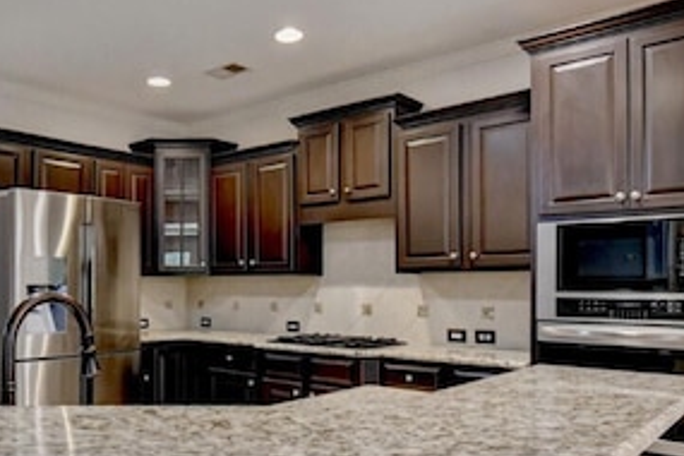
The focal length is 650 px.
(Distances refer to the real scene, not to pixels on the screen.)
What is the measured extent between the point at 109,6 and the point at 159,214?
1901mm

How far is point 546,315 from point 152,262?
8.74 feet

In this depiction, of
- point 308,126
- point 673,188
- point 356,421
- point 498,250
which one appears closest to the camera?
point 356,421

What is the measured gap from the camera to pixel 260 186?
177 inches

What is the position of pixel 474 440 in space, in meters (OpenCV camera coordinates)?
(0.19, 0.33, 1.05)

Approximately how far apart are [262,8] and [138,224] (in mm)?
1664

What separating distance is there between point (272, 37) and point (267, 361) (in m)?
1.89

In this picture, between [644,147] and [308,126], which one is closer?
[644,147]

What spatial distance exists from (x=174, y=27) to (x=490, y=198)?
6.12 ft

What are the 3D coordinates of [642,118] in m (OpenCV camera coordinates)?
(1.16, -0.43, 3.03)

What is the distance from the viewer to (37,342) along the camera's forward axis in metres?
3.29

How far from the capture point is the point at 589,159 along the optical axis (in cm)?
312

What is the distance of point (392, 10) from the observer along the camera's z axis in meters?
3.36

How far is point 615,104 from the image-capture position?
309 centimetres

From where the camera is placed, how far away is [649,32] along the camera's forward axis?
3.03 metres

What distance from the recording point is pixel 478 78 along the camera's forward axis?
159 inches

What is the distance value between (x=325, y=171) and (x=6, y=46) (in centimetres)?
204

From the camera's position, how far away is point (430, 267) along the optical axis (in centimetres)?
381

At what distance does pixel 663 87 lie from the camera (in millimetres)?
2996

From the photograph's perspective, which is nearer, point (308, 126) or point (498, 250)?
point (498, 250)

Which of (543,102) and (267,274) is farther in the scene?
(267,274)

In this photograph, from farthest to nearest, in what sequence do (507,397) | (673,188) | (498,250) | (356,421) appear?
1. (498,250)
2. (673,188)
3. (507,397)
4. (356,421)

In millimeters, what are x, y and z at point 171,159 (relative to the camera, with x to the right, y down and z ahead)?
(-1287, -507, 4663)
